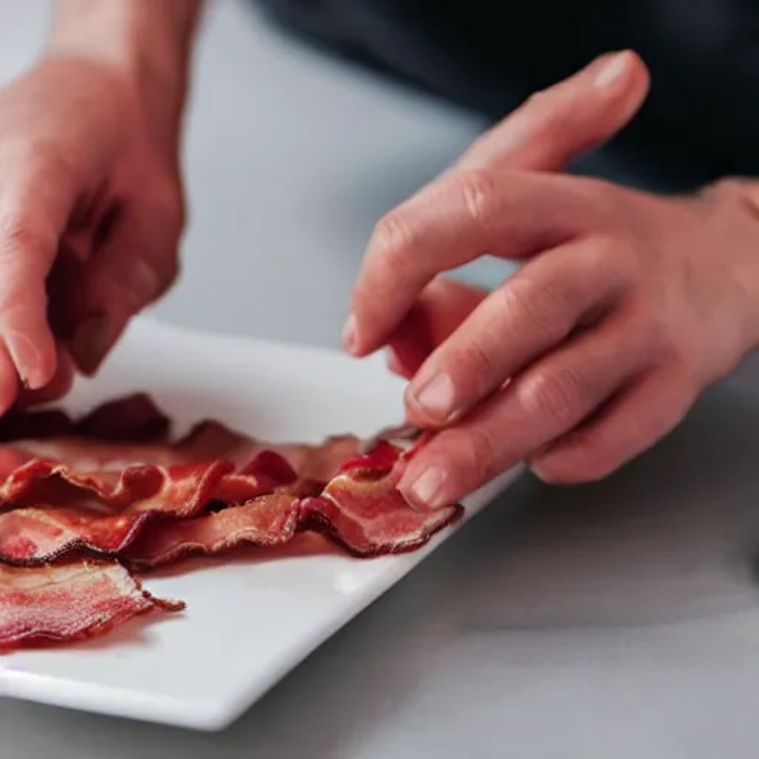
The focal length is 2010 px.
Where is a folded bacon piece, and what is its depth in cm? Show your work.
Location: (286, 515)
Opposite edges: (126, 550), (458, 506)
Size in the image = sqrt((458 - 126)**2 + (550 - 506)**2) = 335 px
Actual size ~ 8.7 cm
Distance from the camera = focal length * actual size / size in the image = 2010 * 8.7 / 335 = 52.2 cm
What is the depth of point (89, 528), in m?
0.521
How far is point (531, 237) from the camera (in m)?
0.563
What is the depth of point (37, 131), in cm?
63.0
